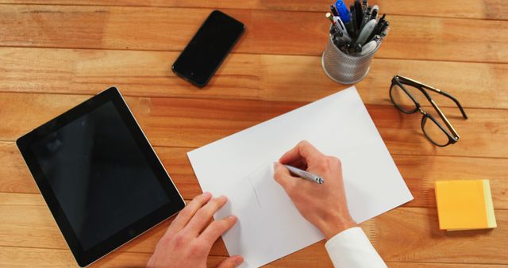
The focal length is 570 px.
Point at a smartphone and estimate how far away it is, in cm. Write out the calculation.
Pixel: (208, 48)
Edges: (184, 78), (232, 17)
Size in the image = √((232 - 184)² + (78 - 17)²) = 78 px
True size ≈ 13.3 cm
Depth = focal length × true size / size in the image = 570 × 13.3 / 78 = 97.2 cm
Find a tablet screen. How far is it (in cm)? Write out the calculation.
Pixel: (98, 174)
Edges: (71, 122), (125, 227)
Size in the image = √((125 - 71)² + (227 - 122)²) = 118 px
True size ≈ 18.9 cm
Depth = focal length × true size / size in the image = 570 × 18.9 / 118 = 91.3 cm
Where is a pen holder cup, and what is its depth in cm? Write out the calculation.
Pixel: (345, 64)
Edges: (321, 59), (368, 70)
Size in the image = √((368 - 321)² + (70 - 59)²) = 48 px
True size ≈ 7.9 cm
Depth = focal length × true size / size in the image = 570 × 7.9 / 48 = 93.8 cm
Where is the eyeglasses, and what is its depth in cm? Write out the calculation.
Pixel: (413, 106)
Edges: (393, 78), (456, 141)
Size in the image = √((456 - 393)² + (141 - 78)²) = 89 px
True size ≈ 14.8 cm
Depth = focal length × true size / size in the image = 570 × 14.8 / 89 = 94.8 cm
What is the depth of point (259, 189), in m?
0.925
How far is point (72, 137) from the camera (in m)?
0.934
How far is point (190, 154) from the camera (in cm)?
94.3
